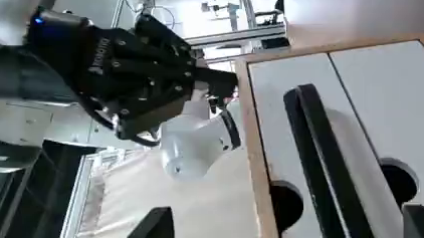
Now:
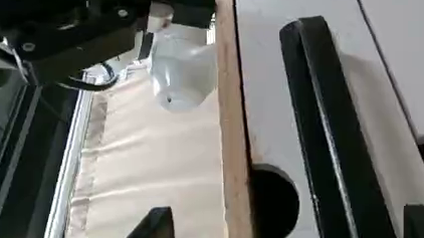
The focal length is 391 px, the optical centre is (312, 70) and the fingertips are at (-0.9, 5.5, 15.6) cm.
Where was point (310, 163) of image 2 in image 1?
[310, 175]
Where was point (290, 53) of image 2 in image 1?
[292, 110]
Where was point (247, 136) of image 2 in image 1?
[266, 164]
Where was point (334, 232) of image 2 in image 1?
[328, 217]
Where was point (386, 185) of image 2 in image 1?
[359, 190]
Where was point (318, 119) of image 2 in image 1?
[313, 149]
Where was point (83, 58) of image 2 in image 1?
[153, 120]
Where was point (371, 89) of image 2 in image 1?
[347, 131]
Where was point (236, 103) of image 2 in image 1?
[258, 144]
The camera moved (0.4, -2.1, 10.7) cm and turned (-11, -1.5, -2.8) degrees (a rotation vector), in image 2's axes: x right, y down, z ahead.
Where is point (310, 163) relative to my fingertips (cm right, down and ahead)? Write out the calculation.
Match in image 1: (310, 175)
Lens distortion: small
With the camera's turn undone = (310, 175) rotated by (11, 1.5, 2.8) degrees = (317, 98)
Parallax in y = 98 - 163 = -65 px
Pixels from centre = 98 - 70 = 28 px
Depth = (focal length × move down - pixels from centre × move ahead) / parallax = (391 × (-2.1) - 28 × 10.7) / (-65) = (-821.1 - 299.6) / (-65) = -1120.7 / (-65) = 17.2 cm
Right of the camera = (x - centre x) × depth / focal length = (310 - 312) × 17.2 / 391 = -0.1 cm
Down from the camera = (y - centre y) × depth / focal length = (163 - 70) × 17.2 / 391 = 4.1 cm
From the fingertips = (right, down, depth) - fingertips = (-0.1, 4.1, 17.2) - (-0.9, 5.5, 15.6) = (0.8, -1.4, 1.6) cm
Between the fingers? no
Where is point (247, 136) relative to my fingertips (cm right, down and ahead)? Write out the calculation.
Match in image 1: (266, 164)
Lens distortion: small
With the camera's turn undone = (266, 164) rotated by (11, 1.5, 2.8) degrees = (275, 85)
Parallax in y = 85 - 136 = -51 px
Pixels from centre = 85 - 70 = 15 px
Depth = (focal length × move down - pixels from centre × move ahead) / parallax = (391 × (-2.1) - 15 × 10.7) / (-51) = (-821.1 - 160.5) / (-51) = -981.6 / (-51) = 19.2 cm
Right of the camera = (x - centre x) × depth / focal length = (247 - 312) × 19.2 / 391 = -3.2 cm
Down from the camera = (y - centre y) × depth / focal length = (136 - 70) × 19.2 / 391 = 3.2 cm
From the fingertips = (right, down, depth) - fingertips = (-3.2, 3.2, 19.2) - (-0.9, 5.5, 15.6) = (-2.3, -2.3, 3.6) cm
Between the fingers? no
